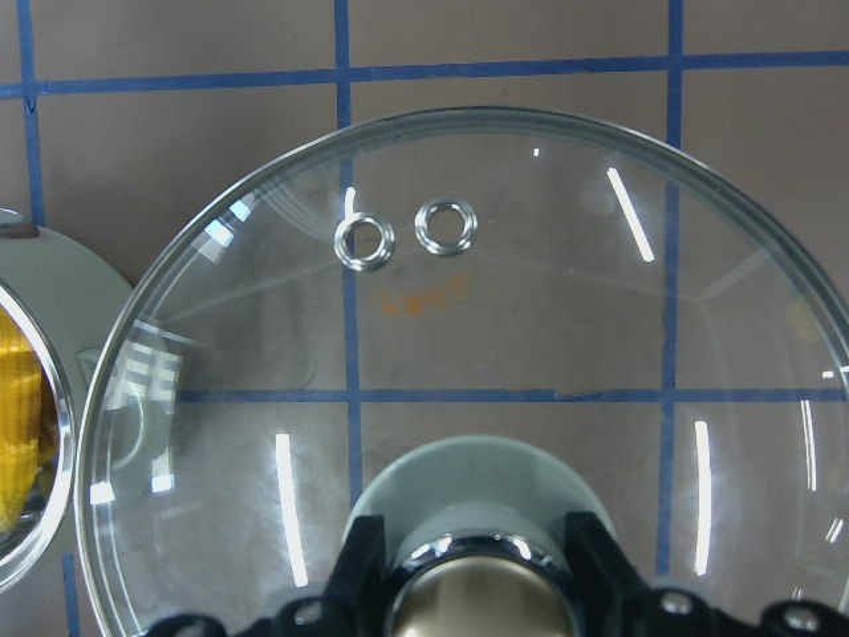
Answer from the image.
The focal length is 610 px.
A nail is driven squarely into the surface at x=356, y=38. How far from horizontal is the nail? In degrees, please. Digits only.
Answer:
90
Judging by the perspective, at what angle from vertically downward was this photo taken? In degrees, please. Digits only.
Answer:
8
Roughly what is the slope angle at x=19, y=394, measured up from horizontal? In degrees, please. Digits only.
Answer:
60
